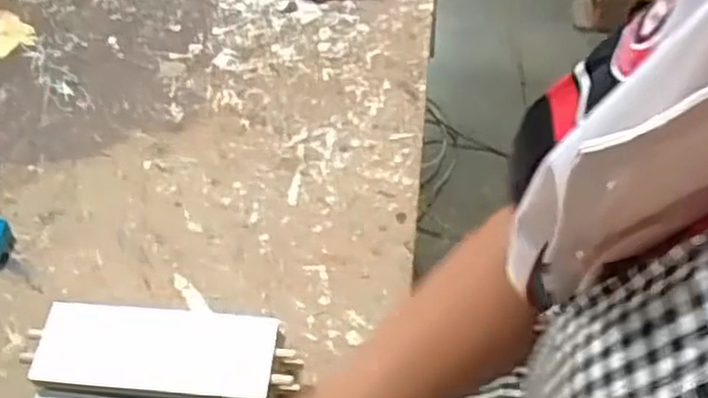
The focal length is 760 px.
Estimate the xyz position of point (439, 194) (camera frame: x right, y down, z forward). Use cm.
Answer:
(19.9, -1.0, 178.1)

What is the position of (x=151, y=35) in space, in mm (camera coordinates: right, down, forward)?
(-228, -183, 859)

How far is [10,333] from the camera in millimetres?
624

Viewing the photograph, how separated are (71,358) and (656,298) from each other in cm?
44.3

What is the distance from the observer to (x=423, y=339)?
439 millimetres

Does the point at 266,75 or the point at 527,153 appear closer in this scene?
the point at 527,153

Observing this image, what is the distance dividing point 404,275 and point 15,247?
350 millimetres

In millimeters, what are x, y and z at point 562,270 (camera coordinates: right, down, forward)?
(89, 31, 327)

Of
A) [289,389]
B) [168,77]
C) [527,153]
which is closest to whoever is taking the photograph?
[527,153]

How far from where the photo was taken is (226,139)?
75.0 centimetres

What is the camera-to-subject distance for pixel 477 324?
438 mm

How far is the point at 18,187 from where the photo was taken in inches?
28.36

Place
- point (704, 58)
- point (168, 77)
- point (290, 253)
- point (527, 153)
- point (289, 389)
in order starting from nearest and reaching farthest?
point (704, 58) → point (527, 153) → point (289, 389) → point (290, 253) → point (168, 77)

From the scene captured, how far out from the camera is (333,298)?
634 millimetres

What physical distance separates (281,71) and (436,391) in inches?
18.25

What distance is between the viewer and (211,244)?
67.6cm

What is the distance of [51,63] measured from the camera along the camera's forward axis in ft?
2.73

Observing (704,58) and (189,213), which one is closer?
(704,58)

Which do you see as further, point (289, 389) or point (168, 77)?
point (168, 77)

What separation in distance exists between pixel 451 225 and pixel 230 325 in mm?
1229

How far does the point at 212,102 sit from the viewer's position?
2.596 feet

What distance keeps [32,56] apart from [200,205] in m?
0.30

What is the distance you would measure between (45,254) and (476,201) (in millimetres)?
1258
